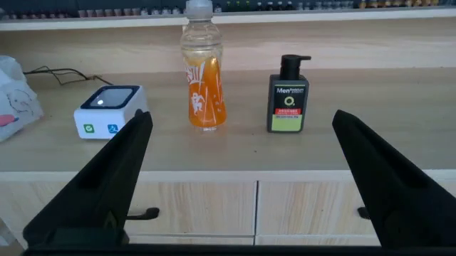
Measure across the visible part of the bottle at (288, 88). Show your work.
Physical size ≈ 12.2 cm
Edge pixels: (285, 132), (291, 55)
Size in the image = √((291 − 285)² + (132 − 55)²) = 77 px
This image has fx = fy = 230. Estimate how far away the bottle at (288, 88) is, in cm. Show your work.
Depth = focal length × physical size ÷ size in the image = 230 × 12.2 ÷ 77 = 36.4 cm
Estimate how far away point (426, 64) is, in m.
0.708
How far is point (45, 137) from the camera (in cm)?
41.6
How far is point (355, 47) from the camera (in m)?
0.689
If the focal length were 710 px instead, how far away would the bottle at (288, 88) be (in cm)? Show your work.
Depth = focal length × physical size ÷ size in the image = 710 × 12.2 ÷ 77 = 112.5 cm
